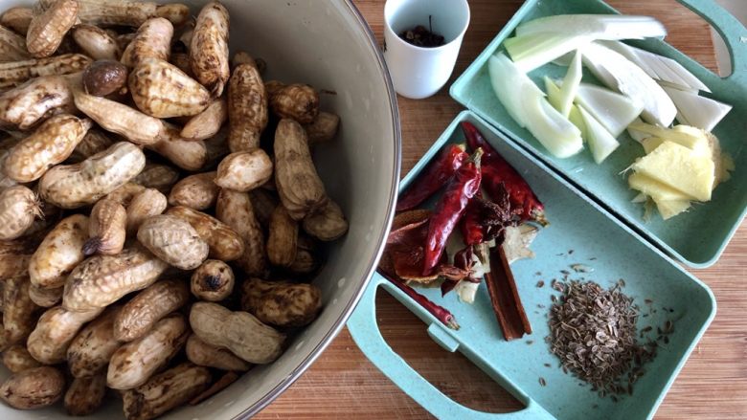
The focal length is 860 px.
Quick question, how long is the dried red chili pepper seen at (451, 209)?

Approx. 6.2 centimetres.

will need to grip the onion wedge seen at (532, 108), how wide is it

Approx. 1.8 centimetres.

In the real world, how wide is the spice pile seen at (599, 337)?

Approx. 5.7 centimetres.

